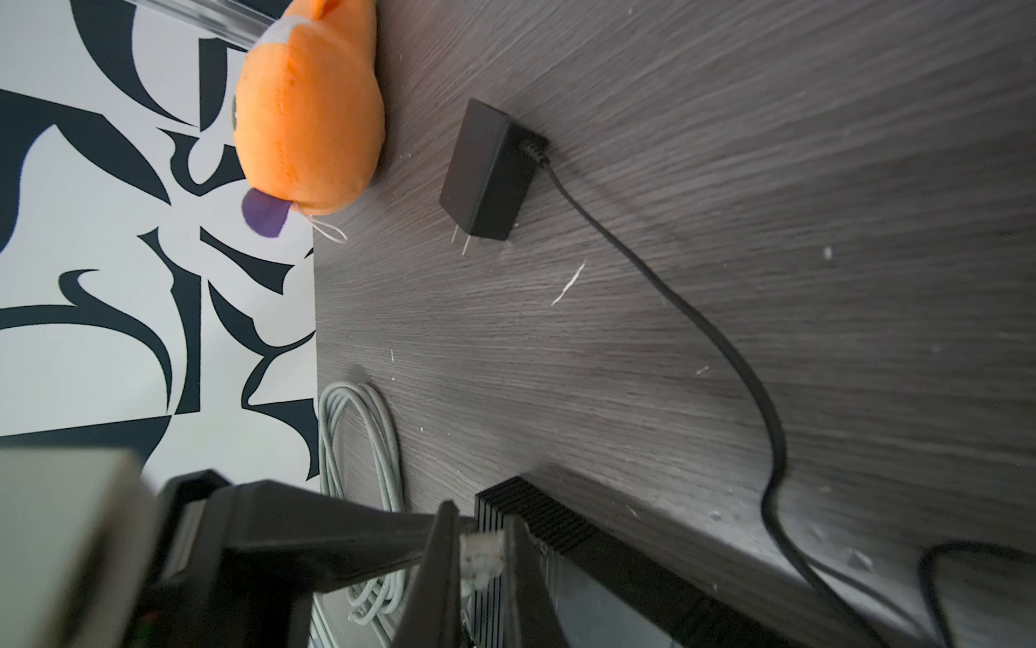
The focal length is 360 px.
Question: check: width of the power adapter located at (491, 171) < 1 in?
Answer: No

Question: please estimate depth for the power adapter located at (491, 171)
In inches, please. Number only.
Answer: 6.3

